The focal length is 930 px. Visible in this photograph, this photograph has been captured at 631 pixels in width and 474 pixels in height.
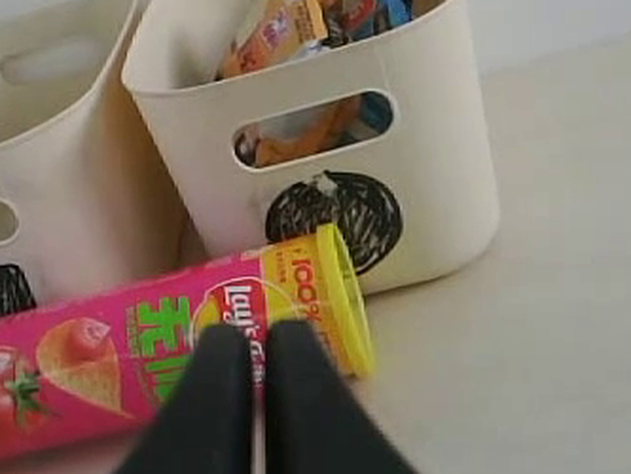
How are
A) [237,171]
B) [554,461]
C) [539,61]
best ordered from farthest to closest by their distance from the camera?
[539,61]
[237,171]
[554,461]

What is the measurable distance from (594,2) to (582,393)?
0.338 m

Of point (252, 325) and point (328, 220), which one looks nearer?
point (252, 325)

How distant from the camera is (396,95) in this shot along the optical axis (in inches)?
16.86

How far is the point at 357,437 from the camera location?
0.295 feet

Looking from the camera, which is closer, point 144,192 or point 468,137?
point 468,137

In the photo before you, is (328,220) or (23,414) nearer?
(23,414)

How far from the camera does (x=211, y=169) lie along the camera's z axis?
0.450m

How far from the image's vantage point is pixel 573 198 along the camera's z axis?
52.0 cm

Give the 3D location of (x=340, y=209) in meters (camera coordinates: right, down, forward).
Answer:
(0.012, -0.014, 0.461)

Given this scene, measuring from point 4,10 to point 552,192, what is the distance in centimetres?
39.2

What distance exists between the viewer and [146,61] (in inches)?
19.82

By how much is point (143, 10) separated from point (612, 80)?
0.312m

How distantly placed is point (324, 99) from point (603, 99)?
25.2 cm

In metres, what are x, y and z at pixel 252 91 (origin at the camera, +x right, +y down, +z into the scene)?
(-0.028, -0.066, 0.418)

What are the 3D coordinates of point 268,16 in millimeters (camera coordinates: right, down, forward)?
(-28, -134, 556)

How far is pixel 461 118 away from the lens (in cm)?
45.6

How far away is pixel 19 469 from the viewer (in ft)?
1.516

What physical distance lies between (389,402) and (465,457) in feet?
0.157

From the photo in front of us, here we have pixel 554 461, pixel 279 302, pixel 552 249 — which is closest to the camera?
pixel 554 461

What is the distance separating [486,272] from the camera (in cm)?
48.9

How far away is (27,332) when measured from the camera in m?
0.436

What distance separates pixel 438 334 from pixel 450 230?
0.178 feet
